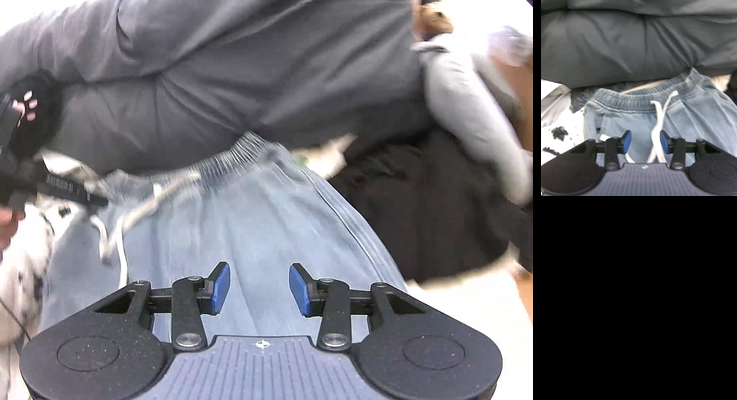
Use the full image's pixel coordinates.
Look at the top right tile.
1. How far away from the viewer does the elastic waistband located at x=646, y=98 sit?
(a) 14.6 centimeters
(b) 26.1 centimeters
b
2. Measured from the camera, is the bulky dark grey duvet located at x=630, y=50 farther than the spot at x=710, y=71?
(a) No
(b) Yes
a
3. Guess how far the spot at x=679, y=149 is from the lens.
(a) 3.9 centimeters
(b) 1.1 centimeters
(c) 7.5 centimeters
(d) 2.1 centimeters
c
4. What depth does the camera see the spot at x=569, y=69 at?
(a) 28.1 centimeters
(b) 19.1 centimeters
b
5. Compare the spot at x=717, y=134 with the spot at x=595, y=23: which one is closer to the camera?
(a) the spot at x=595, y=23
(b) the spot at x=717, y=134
a
